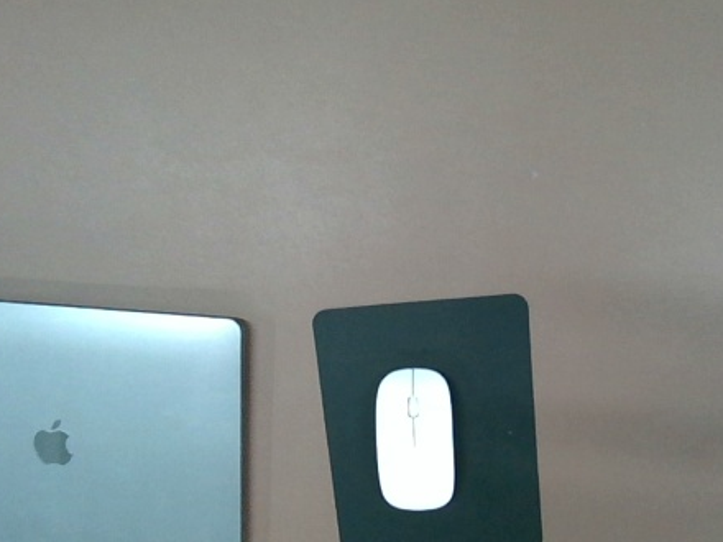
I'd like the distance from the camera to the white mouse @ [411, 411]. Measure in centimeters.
Approximately 48 cm.
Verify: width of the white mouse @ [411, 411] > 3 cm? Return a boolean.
True
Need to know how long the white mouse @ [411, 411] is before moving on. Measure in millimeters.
About 111 mm, I think.
